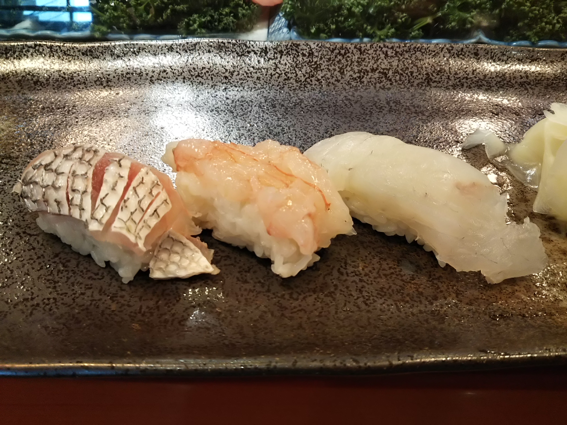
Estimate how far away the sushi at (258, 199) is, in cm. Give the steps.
Endpoints: (166, 145), (354, 233)
True span ≈ 7.0 cm
Apparent span = sqrt((354 - 166)^2 + (233 - 145)^2) = 208 px
Focal length ≈ 490 px
Depth = focal length * true span / apparent span = 490 * 7.0 / 208 = 16.5 cm
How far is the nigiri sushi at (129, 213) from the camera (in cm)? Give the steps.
Endpoints: (36, 157), (215, 274)
True span ≈ 7.1 cm
Apparent span = sqrt((215 - 36)^2 + (274 - 157)^2) = 214 px
Depth = focal length * true span / apparent span = 490 * 7.1 / 214 = 16.3 cm
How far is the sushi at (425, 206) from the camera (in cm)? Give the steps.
Endpoints: (320, 142), (544, 267)
True span ≈ 8.7 cm
Apparent span = sqrt((544 - 320)^2 + (267 - 142)^2) = 257 px
Depth = focal length * true span / apparent span = 490 * 8.7 / 257 = 16.6 cm
